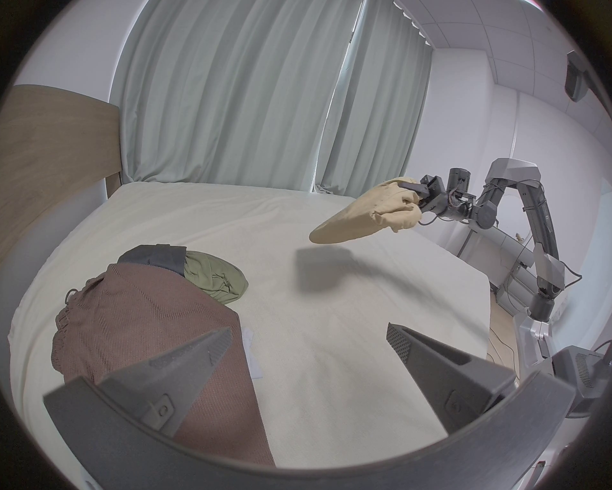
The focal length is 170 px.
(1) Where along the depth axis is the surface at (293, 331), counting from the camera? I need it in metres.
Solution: 0.263 m
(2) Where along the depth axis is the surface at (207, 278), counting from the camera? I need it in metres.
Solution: 0.267 m
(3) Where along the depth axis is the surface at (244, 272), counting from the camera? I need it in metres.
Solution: 0.355 m
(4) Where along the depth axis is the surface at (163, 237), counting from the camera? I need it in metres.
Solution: 0.363 m
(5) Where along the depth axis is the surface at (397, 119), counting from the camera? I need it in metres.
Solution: 1.436 m
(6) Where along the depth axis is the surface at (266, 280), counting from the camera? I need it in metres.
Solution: 0.353 m
